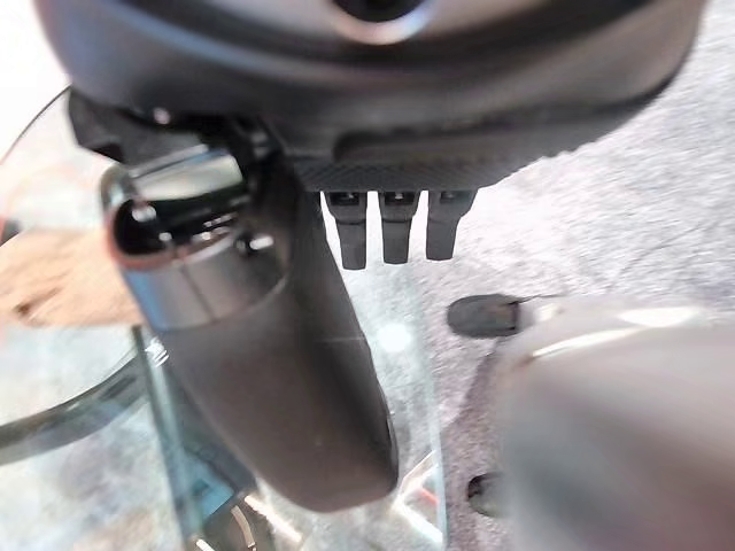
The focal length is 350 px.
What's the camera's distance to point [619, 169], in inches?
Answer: Point [619, 169] sits about 22.6 inches away.
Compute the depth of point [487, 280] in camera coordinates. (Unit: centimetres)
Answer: Approximately 59.5 centimetres.
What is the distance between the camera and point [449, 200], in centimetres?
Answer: Close to 11.4 centimetres.
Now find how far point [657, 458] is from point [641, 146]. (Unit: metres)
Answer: Looks like 0.642 metres.
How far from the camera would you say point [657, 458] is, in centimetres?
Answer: The depth is 12.2 centimetres.
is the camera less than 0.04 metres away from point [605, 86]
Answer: Nope.
